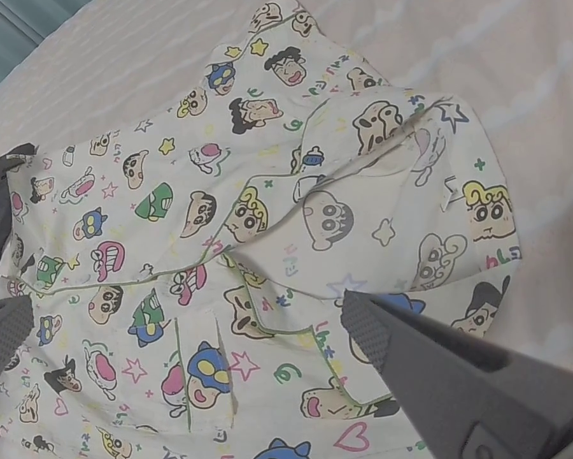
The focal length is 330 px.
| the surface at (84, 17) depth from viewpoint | 82cm |
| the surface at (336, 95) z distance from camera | 29cm |
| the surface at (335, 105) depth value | 28cm |
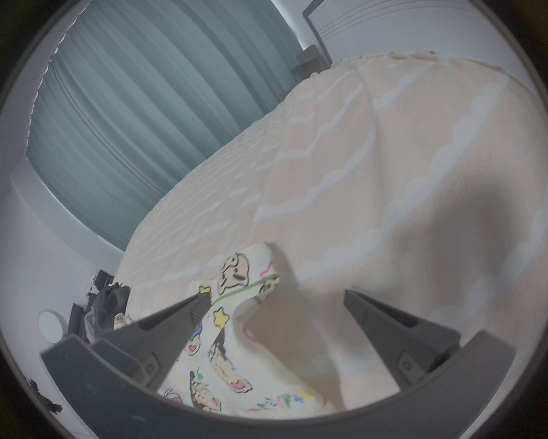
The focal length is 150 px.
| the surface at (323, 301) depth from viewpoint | 10cm |
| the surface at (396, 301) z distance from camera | 7cm |
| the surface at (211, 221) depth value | 28cm |
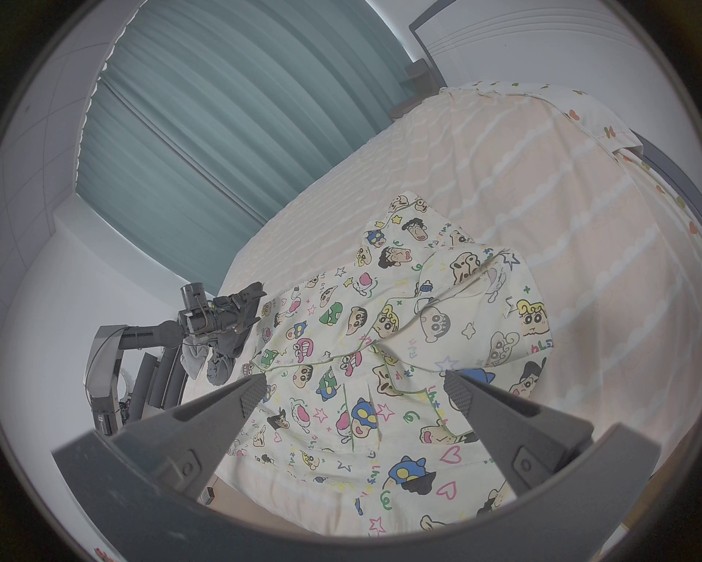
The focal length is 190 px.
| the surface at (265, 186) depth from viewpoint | 143cm |
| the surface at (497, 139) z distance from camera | 23cm |
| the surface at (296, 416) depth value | 27cm |
